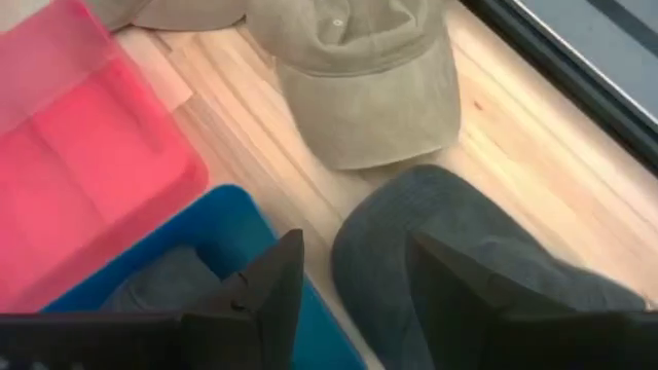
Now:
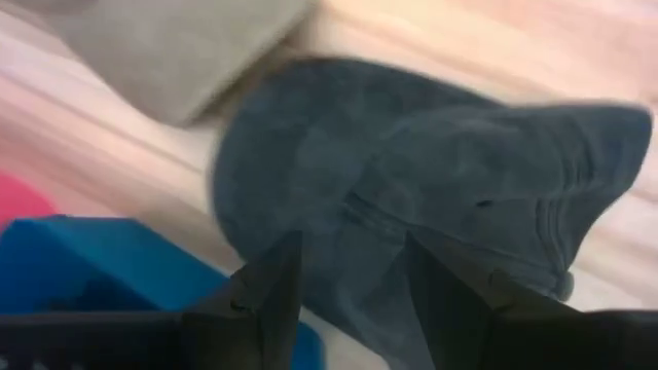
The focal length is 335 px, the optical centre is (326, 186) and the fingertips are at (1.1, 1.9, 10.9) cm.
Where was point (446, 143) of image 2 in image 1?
[521, 263]
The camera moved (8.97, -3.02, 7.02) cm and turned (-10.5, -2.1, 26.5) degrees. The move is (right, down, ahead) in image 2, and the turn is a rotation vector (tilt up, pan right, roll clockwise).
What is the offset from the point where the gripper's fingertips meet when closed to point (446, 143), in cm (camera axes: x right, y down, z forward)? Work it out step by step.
In image 1: (521, 263)
Lens distortion: small
Corrected for the turn = (521, 263) rotated by (10.5, 2.1, -26.5) degrees = (538, 104)
Parallax in x = 538 - 446 = 92 px
Pixels from centre = 538 - 326 = 212 px
Depth = (focal length · move right - pixels from centre · move ahead) / parallax = (335 · 8.97 - 212 · 7.02) / 92 = (3004.95 - 1488.24) / 92 = 1516.71 / 92 = 16.5 cm
Right of the camera = (x - centre x) · depth / focal length = (446 - 326) · 16.5 / 335 = 5.9 cm
Down from the camera = (y - centre y) · depth / focal length = (143 - 186) · 16.5 / 335 = -2.1 cm
Offset = (right, down, depth) - fingertips = (5.9, -2.1, 16.5) - (1.1, 1.9, 10.9) = (4.8, -4.0, 5.6) cm
Between the fingers? no
